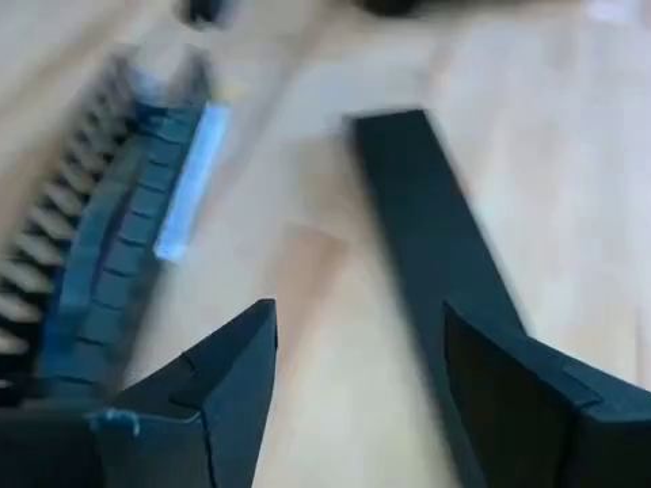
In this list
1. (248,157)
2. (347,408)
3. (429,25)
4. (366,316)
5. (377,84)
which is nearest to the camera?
(347,408)

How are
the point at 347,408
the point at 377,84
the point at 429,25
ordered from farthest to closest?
the point at 429,25, the point at 377,84, the point at 347,408

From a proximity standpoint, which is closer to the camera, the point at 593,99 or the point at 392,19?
the point at 593,99

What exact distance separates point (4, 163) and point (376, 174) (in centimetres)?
21.6

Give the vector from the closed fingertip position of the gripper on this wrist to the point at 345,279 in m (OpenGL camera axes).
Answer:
(0.000, 0.002, -0.105)

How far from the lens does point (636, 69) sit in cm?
28.7

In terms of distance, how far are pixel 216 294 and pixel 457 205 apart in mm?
132

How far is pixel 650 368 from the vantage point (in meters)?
0.192

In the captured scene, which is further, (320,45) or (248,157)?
(320,45)

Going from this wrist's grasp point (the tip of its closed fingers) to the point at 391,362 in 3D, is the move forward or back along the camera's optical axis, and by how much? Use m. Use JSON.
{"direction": "forward", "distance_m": 0.085}

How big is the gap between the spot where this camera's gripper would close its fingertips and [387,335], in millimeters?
96

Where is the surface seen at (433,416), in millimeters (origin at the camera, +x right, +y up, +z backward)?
(45, -72, -183)

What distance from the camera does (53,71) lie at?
0.962 ft

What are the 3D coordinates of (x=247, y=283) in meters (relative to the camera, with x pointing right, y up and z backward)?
(-0.038, -0.019, -0.214)

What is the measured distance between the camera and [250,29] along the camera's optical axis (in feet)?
1.023

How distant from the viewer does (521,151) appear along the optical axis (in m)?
0.254

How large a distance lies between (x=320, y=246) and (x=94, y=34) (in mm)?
238

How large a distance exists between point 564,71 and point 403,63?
0.343 ft

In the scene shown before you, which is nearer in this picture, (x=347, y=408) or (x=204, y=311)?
(x=347, y=408)

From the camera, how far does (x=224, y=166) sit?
250 millimetres

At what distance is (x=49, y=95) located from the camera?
281 millimetres

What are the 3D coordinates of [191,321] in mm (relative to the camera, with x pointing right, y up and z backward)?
(-62, -36, -204)

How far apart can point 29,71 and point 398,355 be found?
30.1 centimetres

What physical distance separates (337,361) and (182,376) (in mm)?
135

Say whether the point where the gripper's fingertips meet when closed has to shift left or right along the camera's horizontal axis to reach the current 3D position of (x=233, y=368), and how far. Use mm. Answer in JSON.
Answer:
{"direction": "left", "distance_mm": 24}

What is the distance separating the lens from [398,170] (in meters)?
0.246

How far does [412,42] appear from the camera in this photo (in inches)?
11.91
